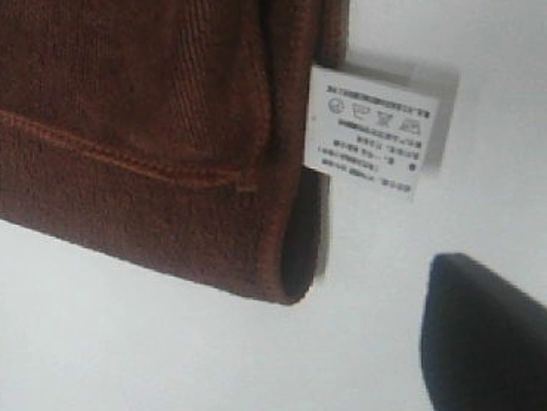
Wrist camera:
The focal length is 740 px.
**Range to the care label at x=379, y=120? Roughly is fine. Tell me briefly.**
Looks like 17cm.

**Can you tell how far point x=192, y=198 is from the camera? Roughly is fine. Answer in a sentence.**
It's about 20cm away.

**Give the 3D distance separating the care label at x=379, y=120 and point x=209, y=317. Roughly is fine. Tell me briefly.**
Approximately 9cm.

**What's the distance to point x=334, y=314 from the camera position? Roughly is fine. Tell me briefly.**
Maybe 21cm.

